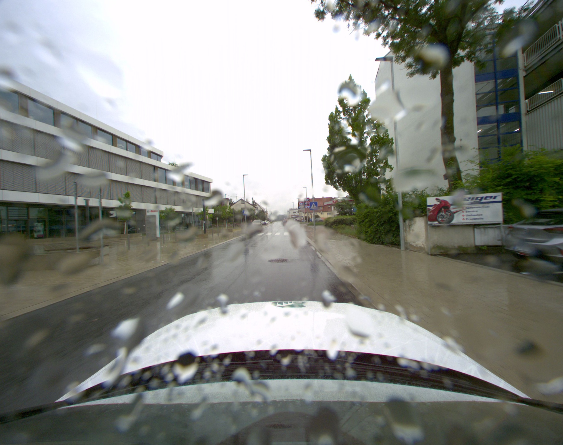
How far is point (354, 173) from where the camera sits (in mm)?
20885

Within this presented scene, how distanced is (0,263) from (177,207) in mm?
40996

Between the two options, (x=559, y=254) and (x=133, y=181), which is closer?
(x=559, y=254)

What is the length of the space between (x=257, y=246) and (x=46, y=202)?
25.5 m

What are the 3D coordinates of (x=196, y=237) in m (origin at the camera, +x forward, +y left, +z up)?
(19.81, 8.41, -1.53)

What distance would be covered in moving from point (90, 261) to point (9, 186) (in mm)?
27751

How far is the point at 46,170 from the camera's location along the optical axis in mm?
25540

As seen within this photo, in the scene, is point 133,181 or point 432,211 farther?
point 133,181

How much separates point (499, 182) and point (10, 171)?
4066 centimetres

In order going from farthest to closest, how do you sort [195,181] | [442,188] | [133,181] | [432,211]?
[195,181] > [133,181] > [442,188] > [432,211]

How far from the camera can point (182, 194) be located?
157 feet

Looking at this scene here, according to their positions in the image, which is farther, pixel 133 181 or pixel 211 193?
pixel 211 193

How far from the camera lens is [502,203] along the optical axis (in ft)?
25.2

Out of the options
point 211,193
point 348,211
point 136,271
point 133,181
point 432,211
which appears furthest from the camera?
point 211,193

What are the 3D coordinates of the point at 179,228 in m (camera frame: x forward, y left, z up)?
(47.13, 23.68, -1.65)

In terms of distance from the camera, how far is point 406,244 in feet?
28.8

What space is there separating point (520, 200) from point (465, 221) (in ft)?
8.68

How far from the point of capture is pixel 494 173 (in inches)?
309

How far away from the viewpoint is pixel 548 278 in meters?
4.38

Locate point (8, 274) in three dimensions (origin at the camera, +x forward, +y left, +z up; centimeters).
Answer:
(692, 911, -173)

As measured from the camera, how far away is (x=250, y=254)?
2959 centimetres

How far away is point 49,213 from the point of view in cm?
3247

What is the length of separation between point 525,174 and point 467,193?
1.63 m
